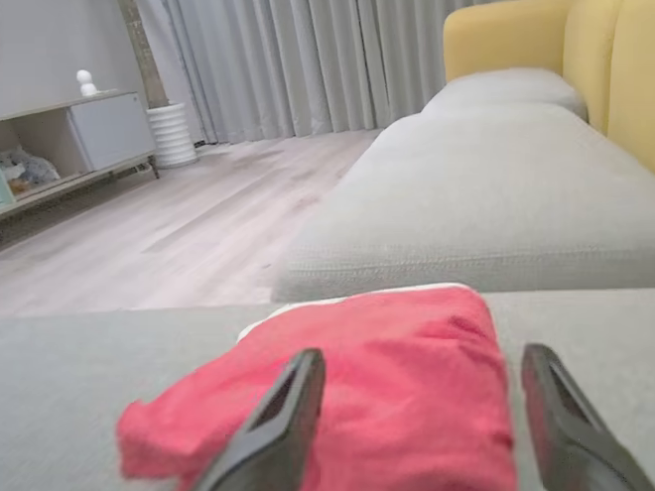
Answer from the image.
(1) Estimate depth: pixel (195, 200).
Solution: 2.51 metres
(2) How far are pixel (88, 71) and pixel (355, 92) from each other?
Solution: 1.59 metres
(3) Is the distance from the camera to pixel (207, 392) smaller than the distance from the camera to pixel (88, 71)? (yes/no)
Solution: yes
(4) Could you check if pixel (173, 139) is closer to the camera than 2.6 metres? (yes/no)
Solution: no
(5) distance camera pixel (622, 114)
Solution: 1.14 metres
